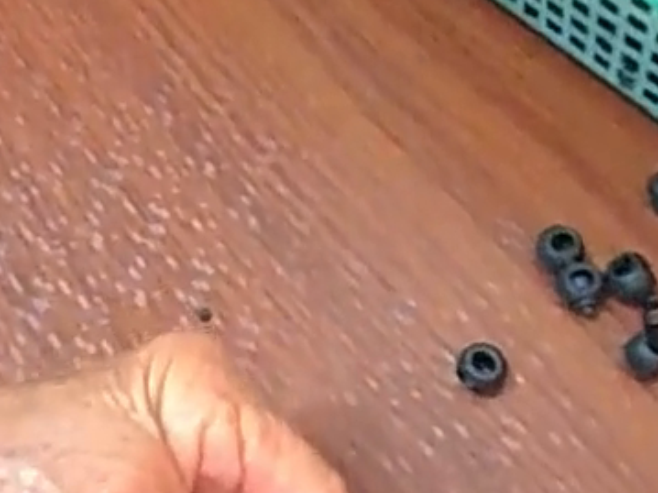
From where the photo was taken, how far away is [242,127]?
0.381 meters

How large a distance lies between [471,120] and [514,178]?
0.096 feet

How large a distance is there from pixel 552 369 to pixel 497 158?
7.9 cm

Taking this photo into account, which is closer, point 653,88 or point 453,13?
point 653,88

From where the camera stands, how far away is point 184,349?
0.783 ft

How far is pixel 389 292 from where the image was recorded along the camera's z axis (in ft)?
1.153

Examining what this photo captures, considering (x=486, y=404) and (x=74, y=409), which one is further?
(x=486, y=404)

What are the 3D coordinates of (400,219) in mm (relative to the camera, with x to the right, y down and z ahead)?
(25, -10, 362)

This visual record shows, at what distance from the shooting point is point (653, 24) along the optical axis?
0.320 m

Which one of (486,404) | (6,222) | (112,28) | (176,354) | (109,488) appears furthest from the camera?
(112,28)

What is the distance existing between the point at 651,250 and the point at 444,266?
0.069 m

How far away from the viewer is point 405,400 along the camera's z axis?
1.101 ft

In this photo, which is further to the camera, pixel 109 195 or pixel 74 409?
pixel 109 195

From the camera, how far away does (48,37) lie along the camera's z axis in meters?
0.401

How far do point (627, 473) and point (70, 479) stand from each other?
184mm

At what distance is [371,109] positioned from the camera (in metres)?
0.383

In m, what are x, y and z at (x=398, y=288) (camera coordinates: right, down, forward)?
(0.023, 0.014, 0.352)

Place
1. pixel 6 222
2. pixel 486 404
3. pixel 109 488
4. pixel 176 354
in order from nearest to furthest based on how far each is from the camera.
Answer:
pixel 109 488 < pixel 176 354 < pixel 486 404 < pixel 6 222

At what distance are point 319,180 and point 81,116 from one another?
9.2cm

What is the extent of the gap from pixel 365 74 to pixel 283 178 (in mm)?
56

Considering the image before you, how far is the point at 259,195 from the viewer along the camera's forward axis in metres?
0.366

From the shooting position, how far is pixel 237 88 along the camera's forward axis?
0.389 meters

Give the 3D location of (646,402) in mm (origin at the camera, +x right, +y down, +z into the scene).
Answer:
(101, 50, 334)
